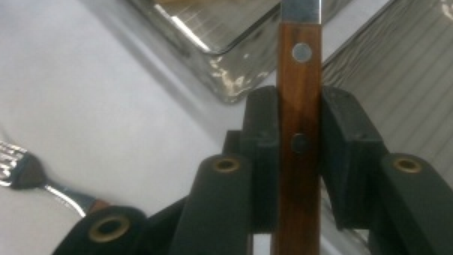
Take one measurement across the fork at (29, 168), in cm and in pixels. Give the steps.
Real size ≈ 2.1 cm
Edges: (22, 188), (34, 156)
Apparent size = √((34 - 22)² + (188 - 156)²) = 34 px
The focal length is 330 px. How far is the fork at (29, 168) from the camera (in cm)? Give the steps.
Depth = focal length · real size / apparent size = 330 · 2.1 / 34 = 20.4 cm
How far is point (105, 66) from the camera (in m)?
0.249
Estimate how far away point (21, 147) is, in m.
0.223
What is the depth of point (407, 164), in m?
0.068
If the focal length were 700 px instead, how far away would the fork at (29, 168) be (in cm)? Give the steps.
Depth = focal length · real size / apparent size = 700 · 2.1 / 34 = 43.2 cm
